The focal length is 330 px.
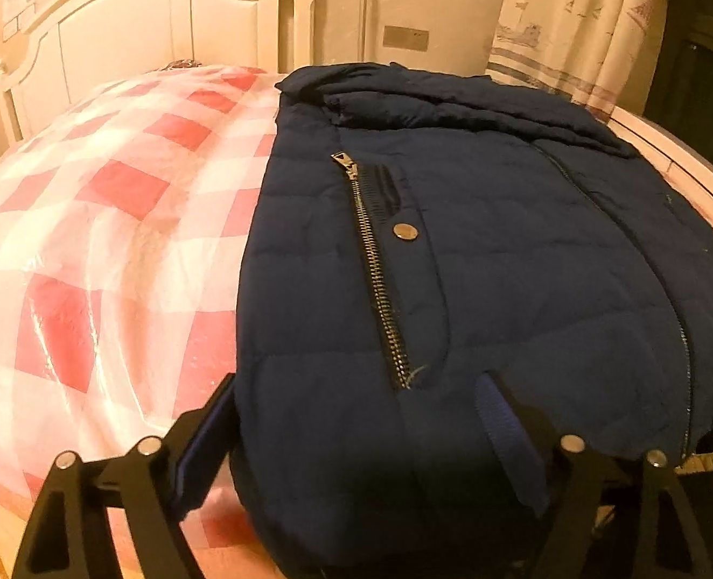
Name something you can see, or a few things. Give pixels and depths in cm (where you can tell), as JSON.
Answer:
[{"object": "curtain", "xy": [567, 18]}, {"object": "checked bedspread", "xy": [93, 217], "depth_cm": 15.8}, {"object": "pocket zipper", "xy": [379, 271], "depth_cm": 15.2}, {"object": "white headboard", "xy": [147, 29]}]

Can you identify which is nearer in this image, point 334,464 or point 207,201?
point 334,464

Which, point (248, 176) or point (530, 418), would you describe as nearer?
point (530, 418)

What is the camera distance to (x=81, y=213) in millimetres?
156

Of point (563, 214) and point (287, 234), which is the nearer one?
point (287, 234)

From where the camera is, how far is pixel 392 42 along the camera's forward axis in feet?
3.238

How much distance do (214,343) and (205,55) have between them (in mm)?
1264

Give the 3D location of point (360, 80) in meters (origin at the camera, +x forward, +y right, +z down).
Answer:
(0.296, 0.004, -0.216)

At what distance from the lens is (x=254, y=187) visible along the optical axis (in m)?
0.215

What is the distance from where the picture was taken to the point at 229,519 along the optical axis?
90 millimetres

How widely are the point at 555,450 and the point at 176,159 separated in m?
0.302

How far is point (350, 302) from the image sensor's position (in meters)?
0.140

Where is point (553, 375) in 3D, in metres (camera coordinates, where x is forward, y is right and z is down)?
(0.117, 0.082, 0.036)

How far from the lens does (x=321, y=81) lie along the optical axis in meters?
0.296

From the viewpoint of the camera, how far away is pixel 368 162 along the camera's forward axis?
22.7cm

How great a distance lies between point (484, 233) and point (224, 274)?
141mm

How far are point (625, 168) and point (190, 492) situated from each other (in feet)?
1.622

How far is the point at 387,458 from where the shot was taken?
9.8 cm
